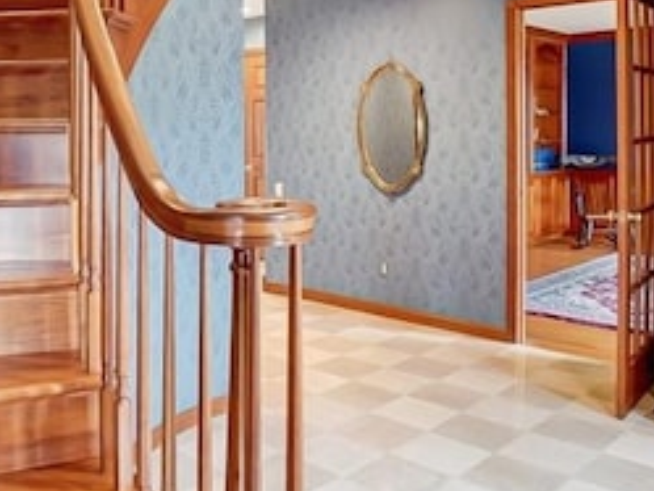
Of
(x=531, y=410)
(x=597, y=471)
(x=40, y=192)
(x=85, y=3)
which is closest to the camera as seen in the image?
(x=85, y=3)

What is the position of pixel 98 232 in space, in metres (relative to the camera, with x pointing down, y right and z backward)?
(-0.03, -0.55, -1.79)

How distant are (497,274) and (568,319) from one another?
962 millimetres

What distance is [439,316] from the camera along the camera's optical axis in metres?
5.39

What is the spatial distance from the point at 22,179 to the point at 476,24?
3610 millimetres

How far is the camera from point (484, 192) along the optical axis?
16.8ft

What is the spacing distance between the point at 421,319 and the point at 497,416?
5.44 ft

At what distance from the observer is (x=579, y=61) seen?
33.0 feet

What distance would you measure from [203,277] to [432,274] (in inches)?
165

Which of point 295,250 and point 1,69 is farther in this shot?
point 1,69

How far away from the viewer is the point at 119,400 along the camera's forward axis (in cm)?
166

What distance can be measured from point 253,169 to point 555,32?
3.86 m

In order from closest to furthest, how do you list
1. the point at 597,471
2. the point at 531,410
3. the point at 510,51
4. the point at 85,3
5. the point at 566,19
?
1. the point at 85,3
2. the point at 597,471
3. the point at 531,410
4. the point at 510,51
5. the point at 566,19

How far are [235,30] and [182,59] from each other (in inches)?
13.5

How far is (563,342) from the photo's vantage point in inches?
205

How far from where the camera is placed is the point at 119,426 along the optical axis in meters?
1.66

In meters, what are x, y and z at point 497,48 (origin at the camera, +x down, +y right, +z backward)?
(-1.27, 1.06, -4.91)

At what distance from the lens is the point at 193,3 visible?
329 cm

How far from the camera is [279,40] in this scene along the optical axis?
6.04 m

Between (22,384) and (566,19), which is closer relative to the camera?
(22,384)

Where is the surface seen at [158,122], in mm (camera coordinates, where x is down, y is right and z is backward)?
(-544, -742, -3234)

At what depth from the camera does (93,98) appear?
5.63 ft
